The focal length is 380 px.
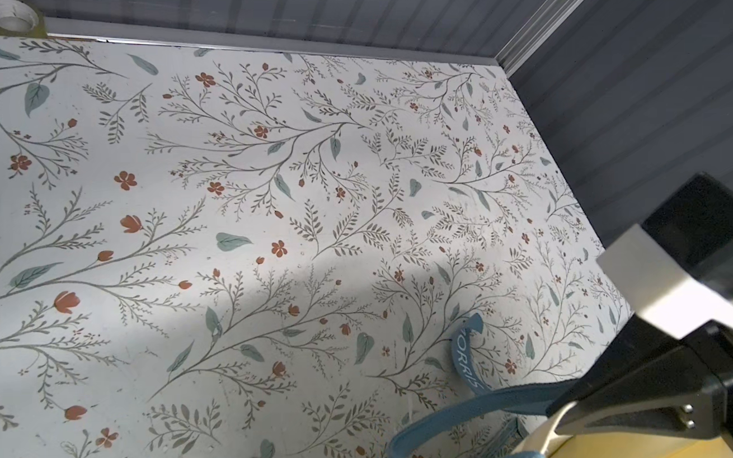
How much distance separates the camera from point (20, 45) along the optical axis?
0.336m

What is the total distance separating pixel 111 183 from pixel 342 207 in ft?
0.730

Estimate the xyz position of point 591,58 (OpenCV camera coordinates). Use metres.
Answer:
(0.418, -0.294, 0.737)

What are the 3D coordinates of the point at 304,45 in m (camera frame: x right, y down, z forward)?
(-0.086, -0.235, 0.543)

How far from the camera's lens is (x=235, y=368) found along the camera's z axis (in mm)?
306

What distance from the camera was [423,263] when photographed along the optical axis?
0.463m

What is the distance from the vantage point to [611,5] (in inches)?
27.59

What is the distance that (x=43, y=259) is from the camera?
0.275 meters

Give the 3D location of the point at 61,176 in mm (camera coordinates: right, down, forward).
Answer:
(-247, -38, 306)

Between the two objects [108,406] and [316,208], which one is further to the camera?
[316,208]

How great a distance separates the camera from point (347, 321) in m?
0.378

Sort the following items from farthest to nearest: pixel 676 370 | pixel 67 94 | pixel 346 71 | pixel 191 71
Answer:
pixel 346 71 → pixel 191 71 → pixel 67 94 → pixel 676 370

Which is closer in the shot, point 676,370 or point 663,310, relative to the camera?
point 663,310

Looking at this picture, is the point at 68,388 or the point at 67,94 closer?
the point at 68,388

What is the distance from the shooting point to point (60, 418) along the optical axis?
0.240 metres

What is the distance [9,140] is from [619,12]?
86.9 centimetres

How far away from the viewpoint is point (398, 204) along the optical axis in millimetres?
485

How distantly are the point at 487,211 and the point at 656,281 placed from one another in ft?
1.496

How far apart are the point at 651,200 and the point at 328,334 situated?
25.92 inches

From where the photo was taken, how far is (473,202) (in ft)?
1.847

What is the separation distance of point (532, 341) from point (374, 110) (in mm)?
367

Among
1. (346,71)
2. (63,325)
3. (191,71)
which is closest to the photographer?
(63,325)

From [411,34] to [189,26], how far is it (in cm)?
35.4
